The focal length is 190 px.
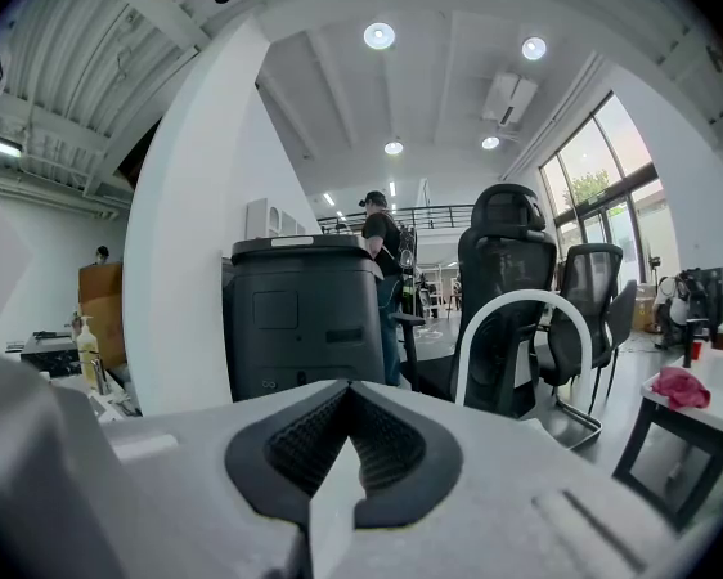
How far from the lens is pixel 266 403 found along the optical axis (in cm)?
7.8

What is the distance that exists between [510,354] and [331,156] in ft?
22.544

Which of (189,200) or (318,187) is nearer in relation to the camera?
(189,200)

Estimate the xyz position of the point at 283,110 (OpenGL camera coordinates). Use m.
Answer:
(-1.957, 4.632, -3.688)

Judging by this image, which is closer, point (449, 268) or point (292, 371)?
point (292, 371)

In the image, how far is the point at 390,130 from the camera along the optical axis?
4590 mm

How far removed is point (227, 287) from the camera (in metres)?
0.634

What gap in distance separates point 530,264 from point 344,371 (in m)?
0.715

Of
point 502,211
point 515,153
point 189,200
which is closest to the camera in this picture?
point 189,200

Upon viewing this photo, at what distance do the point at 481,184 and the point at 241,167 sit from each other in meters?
6.820

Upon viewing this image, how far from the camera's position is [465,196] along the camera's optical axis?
227.60 inches

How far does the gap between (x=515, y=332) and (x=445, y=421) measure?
68.5 cm

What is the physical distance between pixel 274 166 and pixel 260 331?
9.005 ft

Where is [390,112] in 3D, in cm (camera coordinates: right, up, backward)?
(80.3, 460.0, -399.2)

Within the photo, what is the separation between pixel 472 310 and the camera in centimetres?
54.4

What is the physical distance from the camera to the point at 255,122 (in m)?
1.831

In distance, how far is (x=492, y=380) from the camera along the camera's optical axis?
58.6 centimetres

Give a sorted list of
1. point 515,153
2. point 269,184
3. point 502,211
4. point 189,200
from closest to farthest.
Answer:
point 189,200, point 502,211, point 269,184, point 515,153

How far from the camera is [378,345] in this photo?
2.233ft

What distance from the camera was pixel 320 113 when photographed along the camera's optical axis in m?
4.006

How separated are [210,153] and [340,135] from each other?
19.452ft

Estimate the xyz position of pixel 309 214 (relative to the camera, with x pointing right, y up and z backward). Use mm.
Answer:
(-1000, 1457, -3530)
